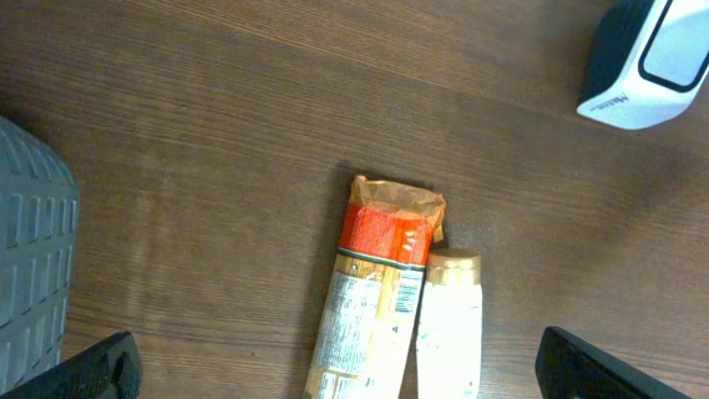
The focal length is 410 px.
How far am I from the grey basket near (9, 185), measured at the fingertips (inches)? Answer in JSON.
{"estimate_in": 7.3}

